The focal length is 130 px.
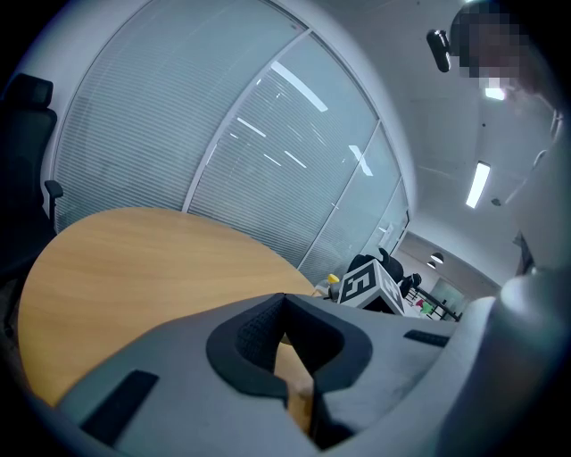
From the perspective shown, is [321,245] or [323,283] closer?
[323,283]

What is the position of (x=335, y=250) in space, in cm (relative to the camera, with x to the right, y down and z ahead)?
(59.7, 24.9, 153.2)

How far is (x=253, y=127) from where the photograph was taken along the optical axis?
0.677 metres

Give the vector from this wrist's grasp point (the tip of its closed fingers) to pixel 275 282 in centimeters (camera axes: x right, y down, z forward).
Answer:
(-4.7, 16.9, 43.1)

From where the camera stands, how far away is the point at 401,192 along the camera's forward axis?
1.852m

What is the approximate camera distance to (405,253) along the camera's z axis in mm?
3286

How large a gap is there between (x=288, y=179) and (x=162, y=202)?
0.815 m

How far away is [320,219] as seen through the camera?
3.997 feet

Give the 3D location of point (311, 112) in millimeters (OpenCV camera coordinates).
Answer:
(192, -824, 767)

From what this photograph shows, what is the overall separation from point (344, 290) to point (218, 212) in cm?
83.5

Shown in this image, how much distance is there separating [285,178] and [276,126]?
1.154ft

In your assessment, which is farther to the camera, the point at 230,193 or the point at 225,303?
the point at 230,193

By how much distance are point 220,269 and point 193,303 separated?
0.178m

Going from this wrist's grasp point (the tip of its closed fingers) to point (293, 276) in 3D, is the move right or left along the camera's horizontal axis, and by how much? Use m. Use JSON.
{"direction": "right", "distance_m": 0.041}

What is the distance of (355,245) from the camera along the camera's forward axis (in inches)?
68.08

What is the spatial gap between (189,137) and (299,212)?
89.4cm

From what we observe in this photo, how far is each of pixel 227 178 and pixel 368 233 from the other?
188.5cm

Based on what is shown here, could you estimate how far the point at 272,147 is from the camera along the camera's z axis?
78.0 centimetres

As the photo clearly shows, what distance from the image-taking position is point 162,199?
60.6 cm

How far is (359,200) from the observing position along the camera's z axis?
136.8cm

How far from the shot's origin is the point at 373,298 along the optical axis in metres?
0.114

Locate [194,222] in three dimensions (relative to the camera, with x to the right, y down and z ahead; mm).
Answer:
(-474, -35, 629)

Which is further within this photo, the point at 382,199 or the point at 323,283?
the point at 382,199

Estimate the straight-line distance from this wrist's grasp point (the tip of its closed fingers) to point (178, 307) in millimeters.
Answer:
299

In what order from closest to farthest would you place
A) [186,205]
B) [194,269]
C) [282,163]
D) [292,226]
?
[194,269] → [186,205] → [282,163] → [292,226]

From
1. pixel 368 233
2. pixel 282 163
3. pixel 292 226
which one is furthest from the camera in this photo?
pixel 368 233

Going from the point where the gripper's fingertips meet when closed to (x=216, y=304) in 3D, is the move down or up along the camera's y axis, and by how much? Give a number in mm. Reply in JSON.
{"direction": "down", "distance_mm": 142}
